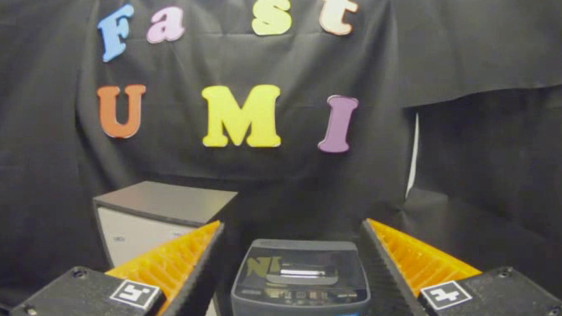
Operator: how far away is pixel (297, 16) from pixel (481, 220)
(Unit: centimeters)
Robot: It's about 117.2 centimeters.
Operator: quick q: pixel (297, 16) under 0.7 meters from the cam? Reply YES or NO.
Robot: NO
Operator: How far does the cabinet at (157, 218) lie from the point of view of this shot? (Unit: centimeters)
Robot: Maybe 61.1 centimeters.
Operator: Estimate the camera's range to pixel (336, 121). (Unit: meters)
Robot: The depth is 1.125 meters.
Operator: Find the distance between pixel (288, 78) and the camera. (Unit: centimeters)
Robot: Roughly 109.7 centimeters.
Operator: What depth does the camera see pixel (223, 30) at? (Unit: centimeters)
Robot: Roughly 109.3 centimeters.
